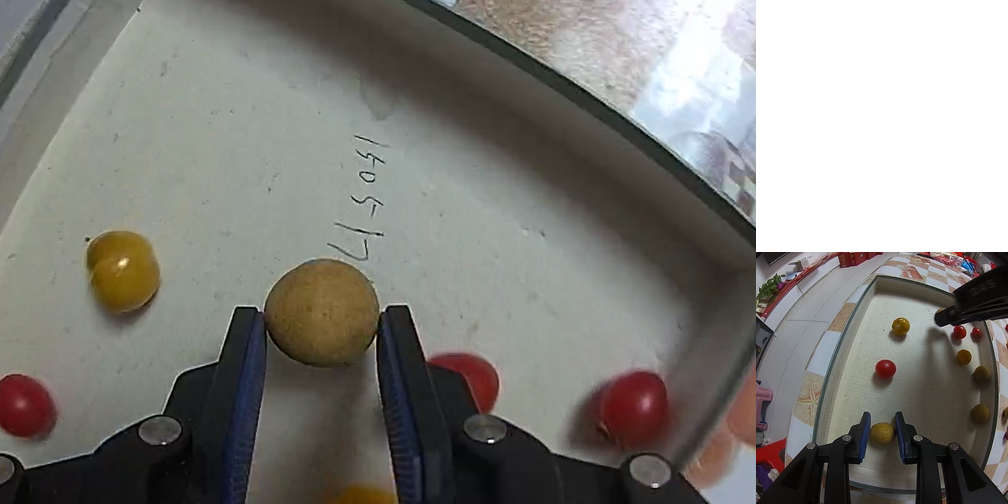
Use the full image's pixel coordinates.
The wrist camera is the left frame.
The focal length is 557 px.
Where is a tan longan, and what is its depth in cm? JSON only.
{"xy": [320, 313], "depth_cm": 11.5}
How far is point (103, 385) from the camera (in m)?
0.159
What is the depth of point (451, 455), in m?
0.074
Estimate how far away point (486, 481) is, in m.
0.069
